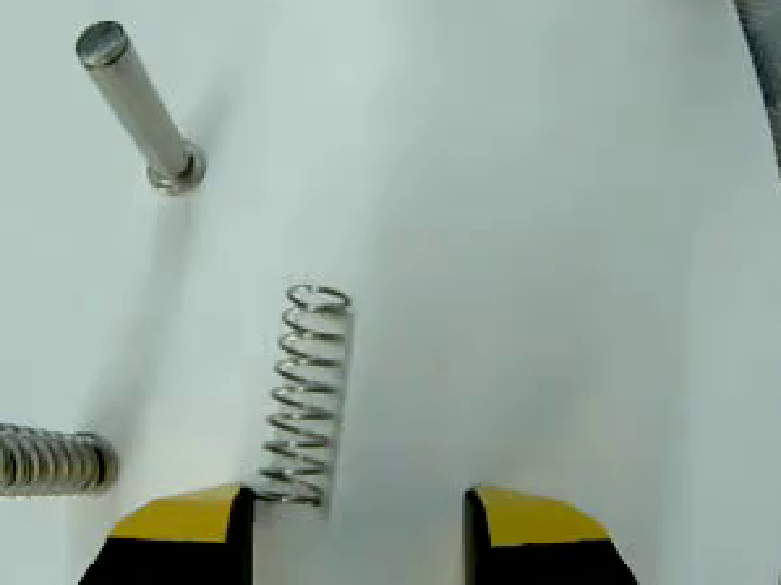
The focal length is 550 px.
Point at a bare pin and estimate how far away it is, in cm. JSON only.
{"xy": [134, 103], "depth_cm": 11.6}
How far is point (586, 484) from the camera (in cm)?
12.2
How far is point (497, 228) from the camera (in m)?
0.145
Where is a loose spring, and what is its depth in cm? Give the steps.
Pixel: (304, 395)
Endpoints: (291, 501), (323, 289)
Apparent span = √((323 − 291)² + (501 − 289)²) = 214 px
Real span ≈ 5.3 cm
Depth = focal length × real span / apparent span = 550 × 5.3 / 214 = 13.6 cm
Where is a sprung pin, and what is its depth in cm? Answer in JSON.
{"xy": [19, 460], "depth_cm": 8.4}
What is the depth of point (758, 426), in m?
0.123
